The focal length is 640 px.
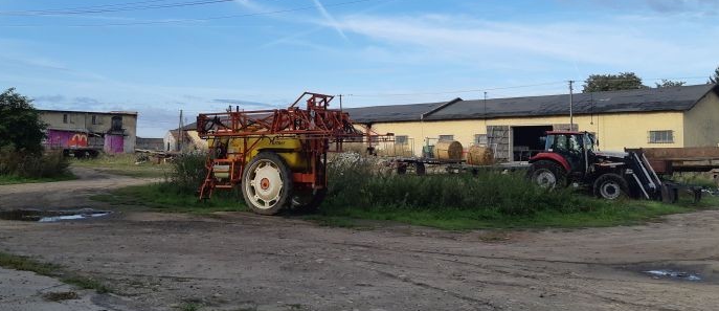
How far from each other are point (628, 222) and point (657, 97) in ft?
98.3

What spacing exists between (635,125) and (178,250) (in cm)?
3747

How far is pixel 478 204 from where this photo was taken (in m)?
17.3

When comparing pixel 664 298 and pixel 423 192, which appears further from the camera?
pixel 423 192

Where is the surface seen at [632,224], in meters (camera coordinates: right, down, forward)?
(7.04, 1.78, 16.54)

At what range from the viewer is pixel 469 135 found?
4886cm

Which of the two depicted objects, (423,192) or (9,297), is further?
(423,192)

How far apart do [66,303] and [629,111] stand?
40786 millimetres

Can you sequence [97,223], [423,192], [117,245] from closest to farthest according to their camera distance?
[117,245], [97,223], [423,192]

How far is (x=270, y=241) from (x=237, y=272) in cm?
327

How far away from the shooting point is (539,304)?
7157 mm

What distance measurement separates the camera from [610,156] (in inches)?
915

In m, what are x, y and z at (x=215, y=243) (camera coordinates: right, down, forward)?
(-2.54, 1.54, 11.31)

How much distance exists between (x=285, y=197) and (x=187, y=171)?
223 inches

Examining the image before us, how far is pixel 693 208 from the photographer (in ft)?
69.3

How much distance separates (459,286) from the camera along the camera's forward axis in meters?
8.03

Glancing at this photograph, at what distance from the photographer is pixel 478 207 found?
56.6 feet

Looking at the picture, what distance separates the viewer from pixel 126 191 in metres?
22.5

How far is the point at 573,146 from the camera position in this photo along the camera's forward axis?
2340cm

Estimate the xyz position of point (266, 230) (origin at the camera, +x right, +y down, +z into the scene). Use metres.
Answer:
(-1.94, 1.57, 13.41)

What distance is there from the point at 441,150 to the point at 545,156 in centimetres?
1483

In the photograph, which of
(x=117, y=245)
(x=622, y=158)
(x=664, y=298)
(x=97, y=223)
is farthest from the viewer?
(x=622, y=158)

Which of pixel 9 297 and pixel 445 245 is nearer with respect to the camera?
pixel 9 297
